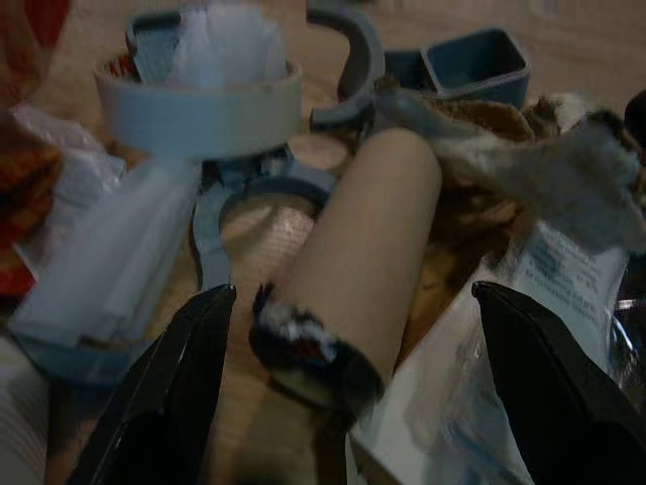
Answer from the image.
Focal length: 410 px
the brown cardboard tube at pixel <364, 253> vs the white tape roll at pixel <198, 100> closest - The brown cardboard tube
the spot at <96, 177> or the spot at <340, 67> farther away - The spot at <340, 67>
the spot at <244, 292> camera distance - 148 millimeters
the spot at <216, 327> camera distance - 96 millimeters
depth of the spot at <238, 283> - 149 millimeters
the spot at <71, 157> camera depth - 131 millimeters
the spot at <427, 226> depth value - 145 millimeters
